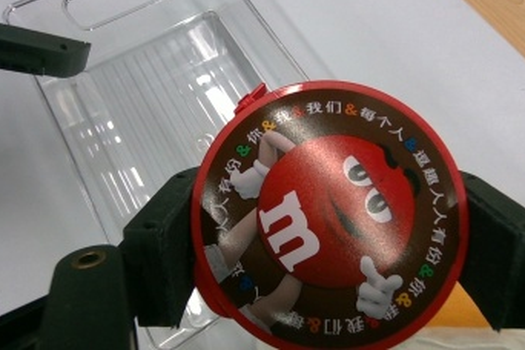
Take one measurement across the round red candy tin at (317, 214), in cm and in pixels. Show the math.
Actual size ≈ 5.7 cm
Opposite edges: (192, 214), (467, 214)
Size in the image = 467 − 192 = 275 px
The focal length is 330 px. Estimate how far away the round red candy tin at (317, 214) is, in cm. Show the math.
Depth = focal length × actual size ÷ size in the image = 330 × 5.7 ÷ 275 = 6.8 cm
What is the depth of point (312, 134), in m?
0.070
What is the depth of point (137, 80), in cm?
30.3
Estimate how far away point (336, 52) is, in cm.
32.3
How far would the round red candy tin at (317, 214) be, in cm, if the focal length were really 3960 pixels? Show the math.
Depth = focal length × actual size ÷ size in the image = 3960 × 5.7 ÷ 275 = 82.1 cm
